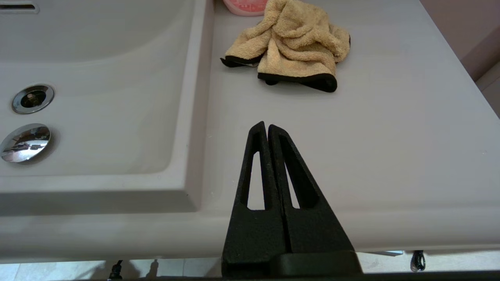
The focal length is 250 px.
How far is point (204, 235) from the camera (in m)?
0.252
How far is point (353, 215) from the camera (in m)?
0.257
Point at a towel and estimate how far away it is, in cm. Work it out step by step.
Location: (291, 42)
Opposite edges: (246, 29), (340, 62)
Size in pixels = sqrt((340 - 246)^2 + (62 - 29)^2) = 100 px
Physical size ≈ 14.0 cm
Depth = focal length * physical size / size in pixels = 250 * 14.0 / 100 = 35.0 cm
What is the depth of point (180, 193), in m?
0.224
